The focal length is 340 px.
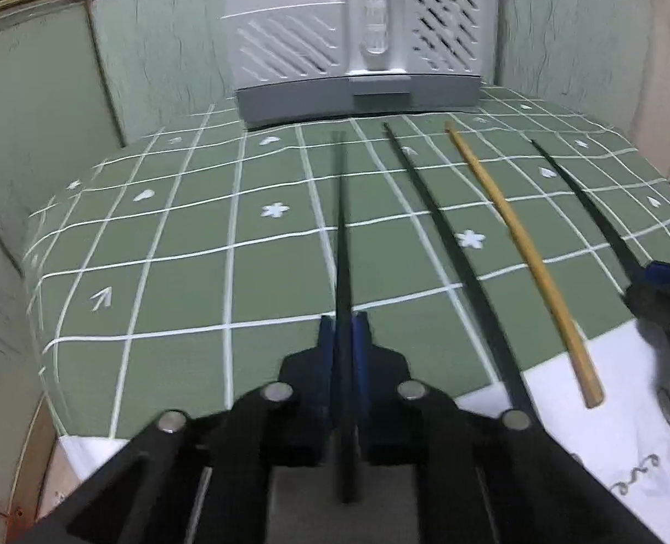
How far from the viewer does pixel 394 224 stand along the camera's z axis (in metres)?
0.174

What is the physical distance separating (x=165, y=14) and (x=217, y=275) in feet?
2.281

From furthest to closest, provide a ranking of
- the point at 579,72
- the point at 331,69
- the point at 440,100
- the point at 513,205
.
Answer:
the point at 579,72 → the point at 440,100 → the point at 331,69 → the point at 513,205

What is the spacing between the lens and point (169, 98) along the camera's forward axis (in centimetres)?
63.4

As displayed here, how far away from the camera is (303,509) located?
85 millimetres

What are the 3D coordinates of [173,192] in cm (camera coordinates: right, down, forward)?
(-11.4, -5.4, 21.4)

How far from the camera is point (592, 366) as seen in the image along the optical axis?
101mm

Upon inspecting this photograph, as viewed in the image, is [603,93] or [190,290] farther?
[603,93]

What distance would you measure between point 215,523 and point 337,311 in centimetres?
9.7

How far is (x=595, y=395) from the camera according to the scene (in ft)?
0.304

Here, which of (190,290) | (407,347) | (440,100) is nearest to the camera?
(407,347)

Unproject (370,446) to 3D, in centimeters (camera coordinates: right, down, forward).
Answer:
(0.8, 3.9, 6.7)

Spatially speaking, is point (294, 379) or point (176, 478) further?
point (294, 379)

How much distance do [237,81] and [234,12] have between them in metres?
0.069

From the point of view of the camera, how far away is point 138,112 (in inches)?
25.80

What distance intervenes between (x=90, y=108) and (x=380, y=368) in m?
0.860

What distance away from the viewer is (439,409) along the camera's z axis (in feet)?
0.237

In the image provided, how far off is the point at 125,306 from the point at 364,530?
0.465ft

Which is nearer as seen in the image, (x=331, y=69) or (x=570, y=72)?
(x=331, y=69)

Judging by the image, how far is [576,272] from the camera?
14.1 centimetres

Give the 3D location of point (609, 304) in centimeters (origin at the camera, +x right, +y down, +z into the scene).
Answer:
(13.5, 1.9, 12.6)

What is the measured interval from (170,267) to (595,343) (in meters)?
0.208

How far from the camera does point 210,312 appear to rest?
141mm
